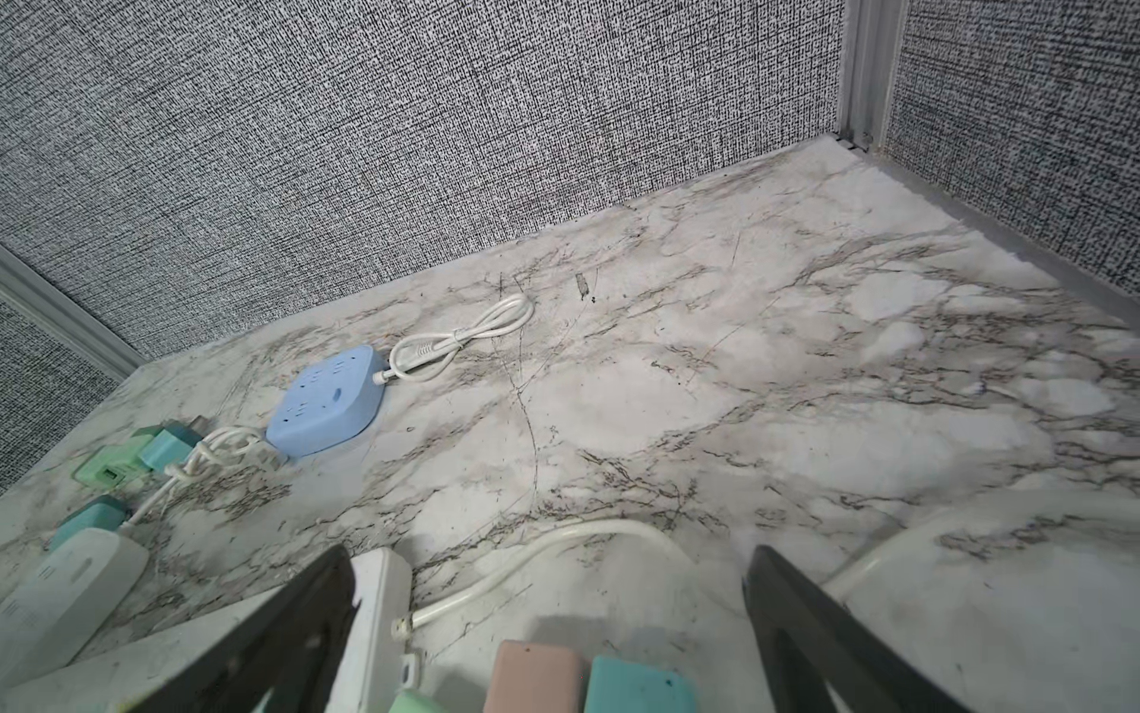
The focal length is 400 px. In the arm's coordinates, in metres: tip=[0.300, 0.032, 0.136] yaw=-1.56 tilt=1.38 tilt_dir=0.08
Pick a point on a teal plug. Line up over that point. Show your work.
Teal plug: pixel (642, 685)
Where the gripper would land: (648, 697)
Gap right in the picture ≈ -0.002 m
Gap up in the picture ≈ 0.003 m
Picture right, in the arm's axes = (cos(yaw), sin(yaw)) = (cos(-1.56), sin(-1.56)) = (0.011, -1.000)
Picture up, in the arm's axes = (-sin(yaw), cos(yaw)) = (1.000, 0.011)
Move = gap right · picture right + gap up · picture up = -0.002 · (0.011, -1.000) + 0.003 · (1.000, 0.011) = (0.003, 0.002) m
Target = tip + move = (0.300, 0.032) + (0.003, 0.002) = (0.303, 0.034) m
Length of the move = √(0.003² + 0.002²) = 0.004 m
Lined up already (within 0.02 m)? 0.004 < 0.02, so yes
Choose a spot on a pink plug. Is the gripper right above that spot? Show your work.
Pink plug: pixel (537, 676)
Where the gripper would land: (648, 697)
Gap right in the picture ≈ -0.047 m
Gap up in the picture ≈ 0.010 m
Picture right, in the arm's axes = (cos(yaw), sin(yaw)) = (cos(-1.56), sin(-1.56)) = (0.011, -1.000)
Picture up, in the arm's axes = (-sin(yaw), cos(yaw)) = (1.000, 0.011)
Move = gap right · picture right + gap up · picture up = -0.047 · (0.011, -1.000) + 0.010 · (1.000, 0.011) = (0.009, 0.047) m
Target = tip + move = (0.300, 0.032) + (0.009, 0.047) = (0.309, 0.079) m
Length of the move = √(0.009² + 0.047²) = 0.048 m
Lined up (within 0.02 m)? 0.048 ≥ 0.02, so no
